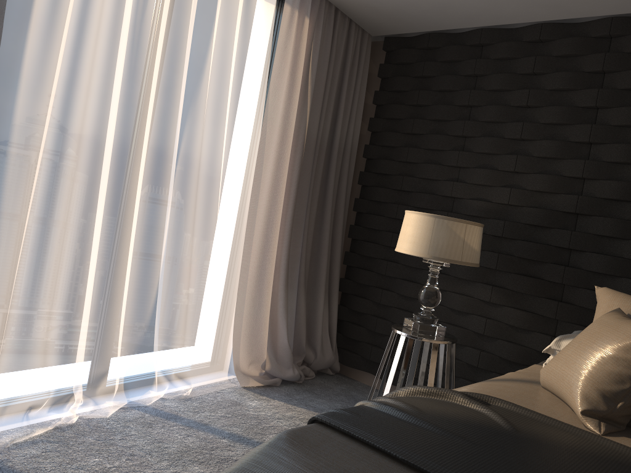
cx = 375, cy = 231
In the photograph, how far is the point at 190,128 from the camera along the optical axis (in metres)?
2.78

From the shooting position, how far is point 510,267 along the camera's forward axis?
3.20 m

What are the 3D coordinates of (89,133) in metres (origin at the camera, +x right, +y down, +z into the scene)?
(-1.22, -0.42, 2.31)

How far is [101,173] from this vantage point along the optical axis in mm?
2343

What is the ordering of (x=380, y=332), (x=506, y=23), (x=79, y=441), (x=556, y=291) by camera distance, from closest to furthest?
(x=79, y=441) < (x=556, y=291) < (x=506, y=23) < (x=380, y=332)

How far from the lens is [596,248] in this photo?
2930 mm

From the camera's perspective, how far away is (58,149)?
7.30 ft

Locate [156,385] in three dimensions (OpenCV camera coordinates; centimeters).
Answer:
(-113, 80, 280)

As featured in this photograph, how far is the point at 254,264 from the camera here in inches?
131

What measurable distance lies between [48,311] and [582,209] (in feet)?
8.68

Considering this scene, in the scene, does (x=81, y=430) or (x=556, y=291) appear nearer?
(x=81, y=430)

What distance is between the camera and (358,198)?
13.0ft

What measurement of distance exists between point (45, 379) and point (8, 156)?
97 cm

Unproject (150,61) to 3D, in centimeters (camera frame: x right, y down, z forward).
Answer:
(-102, -77, 246)

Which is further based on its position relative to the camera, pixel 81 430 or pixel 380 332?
pixel 380 332

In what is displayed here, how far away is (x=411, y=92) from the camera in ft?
12.4

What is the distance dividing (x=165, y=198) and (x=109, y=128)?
443 mm

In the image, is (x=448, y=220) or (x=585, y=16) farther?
(x=585, y=16)

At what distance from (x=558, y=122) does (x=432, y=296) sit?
1.24 m

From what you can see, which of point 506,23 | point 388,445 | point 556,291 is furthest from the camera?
point 506,23

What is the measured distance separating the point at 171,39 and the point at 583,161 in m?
2.23

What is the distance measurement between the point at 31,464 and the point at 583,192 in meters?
2.87

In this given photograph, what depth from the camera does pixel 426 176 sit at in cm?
361
